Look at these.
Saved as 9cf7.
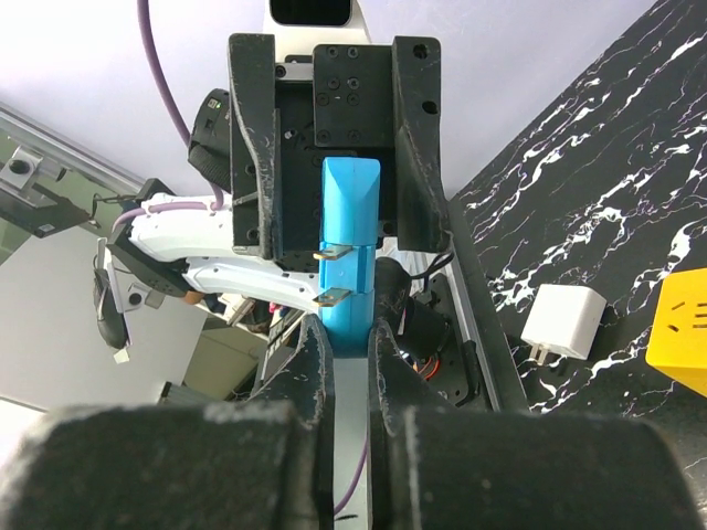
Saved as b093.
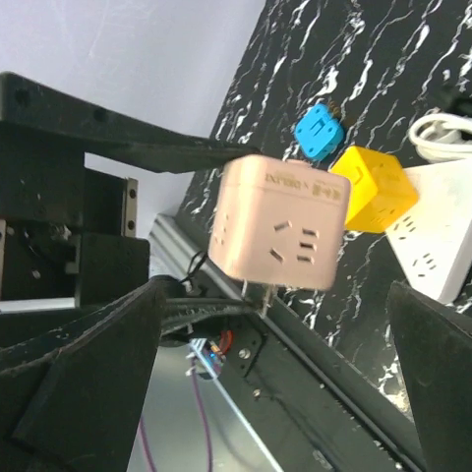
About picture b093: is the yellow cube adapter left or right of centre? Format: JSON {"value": "right"}
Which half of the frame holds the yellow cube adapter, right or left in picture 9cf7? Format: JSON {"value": "right"}
